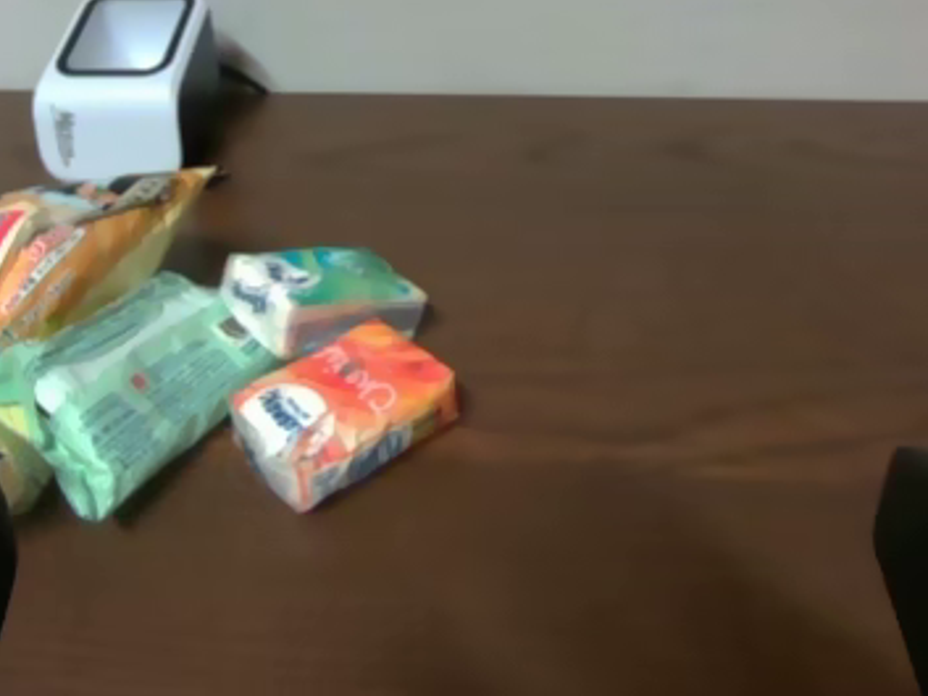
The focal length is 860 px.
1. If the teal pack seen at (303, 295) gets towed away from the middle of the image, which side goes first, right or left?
left
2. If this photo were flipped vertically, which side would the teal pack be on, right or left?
left
